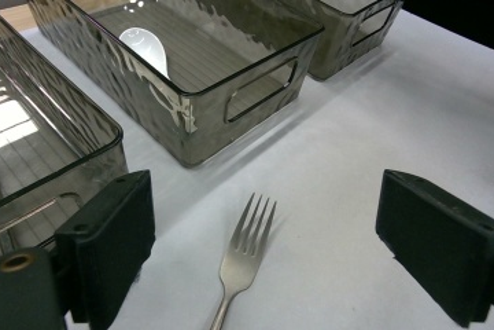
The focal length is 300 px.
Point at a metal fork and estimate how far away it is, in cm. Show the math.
Position in the image: (247, 241)
Endpoints: (224, 257), (257, 271)
Apparent size = √((257 - 224)² + (271 - 257)²) = 36 px
Real size ≈ 2.3 cm
Depth = focal length · real size / apparent size = 300 · 2.3 / 36 = 19.2 cm
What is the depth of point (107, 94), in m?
0.274
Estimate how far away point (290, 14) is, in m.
0.267
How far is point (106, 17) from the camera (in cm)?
35.3
